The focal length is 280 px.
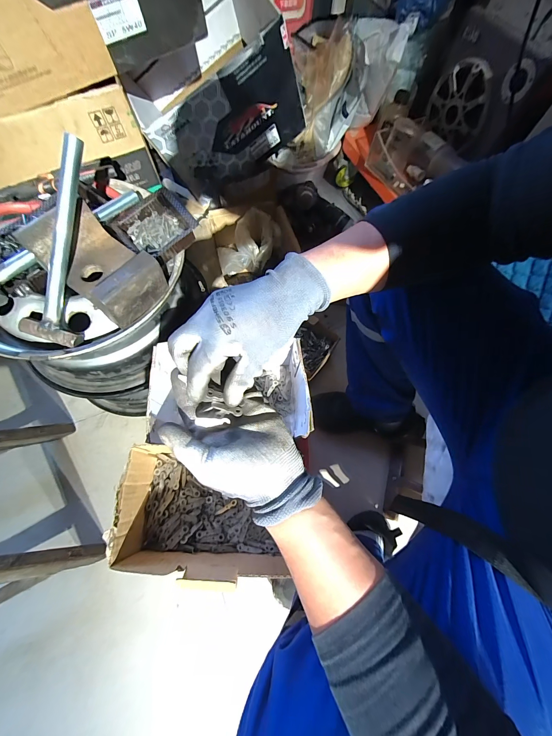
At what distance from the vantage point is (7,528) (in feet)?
1.848

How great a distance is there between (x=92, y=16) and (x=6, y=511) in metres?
0.918

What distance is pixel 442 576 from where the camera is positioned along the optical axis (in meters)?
0.301

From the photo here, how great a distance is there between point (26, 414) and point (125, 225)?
518 millimetres

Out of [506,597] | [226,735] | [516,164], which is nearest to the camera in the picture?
[516,164]

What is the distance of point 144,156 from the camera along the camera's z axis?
0.612 meters

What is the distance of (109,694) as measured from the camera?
487 mm

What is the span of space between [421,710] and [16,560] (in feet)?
1.747

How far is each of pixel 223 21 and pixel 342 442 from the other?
45.24 inches

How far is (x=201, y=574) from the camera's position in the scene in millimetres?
291

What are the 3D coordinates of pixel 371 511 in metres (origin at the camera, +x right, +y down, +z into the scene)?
(0.224, 0.336, 0.652)

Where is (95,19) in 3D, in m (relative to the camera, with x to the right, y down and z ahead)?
(-0.299, -0.578, 0.462)

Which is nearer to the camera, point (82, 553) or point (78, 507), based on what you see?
point (82, 553)

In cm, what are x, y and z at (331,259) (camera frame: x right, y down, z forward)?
(5.2, -10.2, 26.2)

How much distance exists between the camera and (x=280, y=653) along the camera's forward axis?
246 millimetres

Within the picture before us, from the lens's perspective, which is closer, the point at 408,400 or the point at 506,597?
the point at 506,597

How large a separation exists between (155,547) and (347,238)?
1.377 feet

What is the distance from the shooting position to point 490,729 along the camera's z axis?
165mm

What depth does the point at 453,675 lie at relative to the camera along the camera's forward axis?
184 mm

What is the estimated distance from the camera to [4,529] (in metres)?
0.561

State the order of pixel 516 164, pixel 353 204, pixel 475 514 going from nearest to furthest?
pixel 516 164, pixel 475 514, pixel 353 204

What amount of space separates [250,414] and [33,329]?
14.14 inches

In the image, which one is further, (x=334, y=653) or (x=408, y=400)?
(x=408, y=400)
